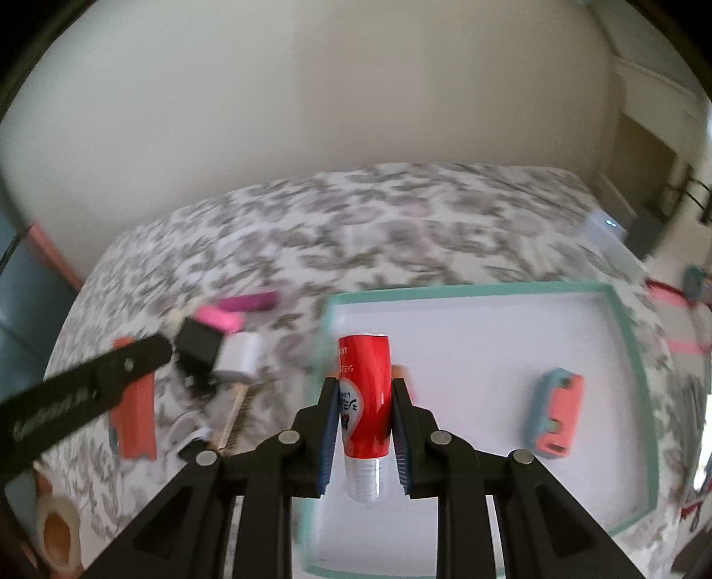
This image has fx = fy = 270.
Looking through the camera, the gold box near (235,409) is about 219 mm away.
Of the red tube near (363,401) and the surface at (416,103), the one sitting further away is the surface at (416,103).
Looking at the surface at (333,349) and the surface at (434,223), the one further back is the surface at (434,223).
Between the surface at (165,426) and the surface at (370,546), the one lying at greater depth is the surface at (165,426).
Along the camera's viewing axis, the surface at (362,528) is 161 mm out.
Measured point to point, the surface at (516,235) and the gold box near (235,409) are 364 mm apart.
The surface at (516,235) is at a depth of 290 mm.
